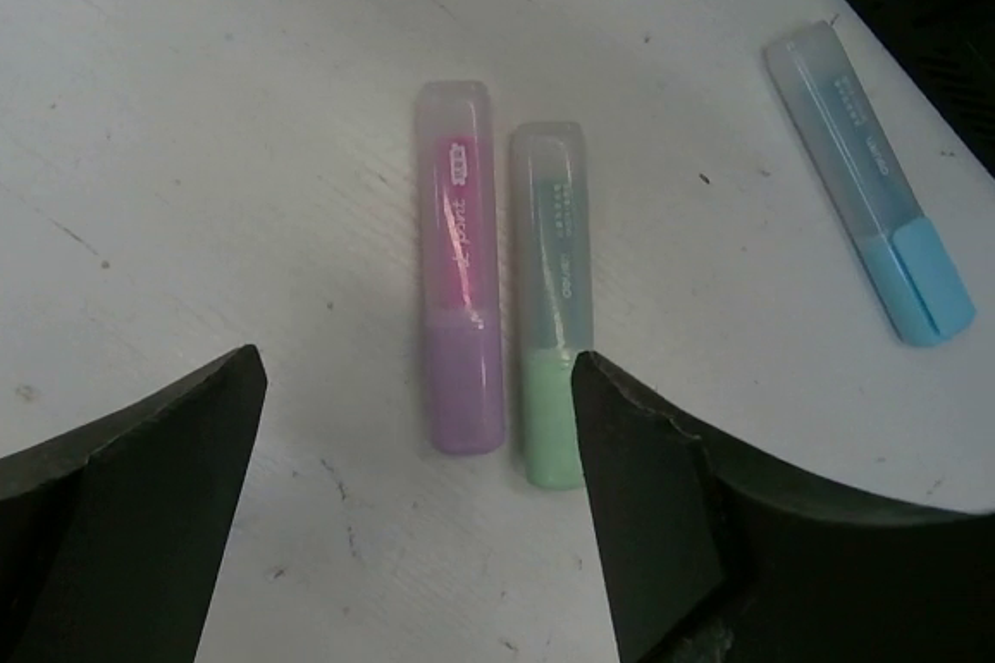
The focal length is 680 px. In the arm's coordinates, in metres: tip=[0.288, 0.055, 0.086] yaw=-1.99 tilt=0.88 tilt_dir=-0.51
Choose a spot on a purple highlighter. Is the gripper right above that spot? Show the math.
Purple highlighter: pixel (460, 290)
Where the gripper would land: (400, 338)
Error right in the picture ~ 0.019 m
Error up in the picture ~ 0.016 m
Picture right, in the arm's axes = (cos(yaw), sin(yaw)) = (cos(-1.99), sin(-1.99)) = (-0.407, -0.913)
Picture up, in the arm's axes = (-sin(yaw), cos(yaw)) = (0.913, -0.407)
Move = error right * picture right + error up * picture up = 0.019 * (-0.407, -0.913) + 0.016 * (0.913, -0.407) = (0.007, -0.024) m
Goal = tip + move = (0.288, 0.055) + (0.007, -0.024) = (0.295, 0.031) m
Distance to move = sqrt(0.007**2 + (-0.024)**2) = 0.025 m
Lined up (within 0.02 m)? 0.025 >= 0.02, so no
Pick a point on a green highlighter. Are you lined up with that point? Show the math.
Green highlighter: pixel (551, 303)
Where the gripper would land: (400, 338)
Error right in the picture ~ 0.048 m
Error up in the picture ~ 0.013 m
Picture right, in the arm's axes = (cos(yaw), sin(yaw)) = (cos(-1.99), sin(-1.99)) = (-0.407, -0.913)
Picture up, in the arm's axes = (-sin(yaw), cos(yaw)) = (0.913, -0.407)
Move = error right * picture right + error up * picture up = 0.048 * (-0.407, -0.913) + 0.013 * (0.913, -0.407) = (-0.008, -0.049) m
Goal = tip + move = (0.288, 0.055) + (-0.008, -0.049) = (0.280, 0.006) m
Distance to move = sqrt((-0.008)**2 + (-0.049)**2) = 0.050 m
Lined up (within 0.02 m)? 0.050 >= 0.02, so no
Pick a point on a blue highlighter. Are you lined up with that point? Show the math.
Blue highlighter: pixel (870, 178)
Where the gripper would land: (400, 338)
Error right in the picture ~ 0.156 m
Error up in the picture ~ 0.055 m
Picture right, in the arm's axes = (cos(yaw), sin(yaw)) = (cos(-1.99), sin(-1.99)) = (-0.407, -0.913)
Picture up, in the arm's axes = (-sin(yaw), cos(yaw)) = (0.913, -0.407)
Move = error right * picture right + error up * picture up = 0.156 * (-0.407, -0.913) + 0.055 * (0.913, -0.407) = (-0.013, -0.165) m
Goal = tip + move = (0.288, 0.055) + (-0.013, -0.165) = (0.275, -0.110) m
Distance to move = sqrt((-0.013)**2 + (-0.165)**2) = 0.166 m
Lined up (within 0.02 m)? 0.166 >= 0.02, so no
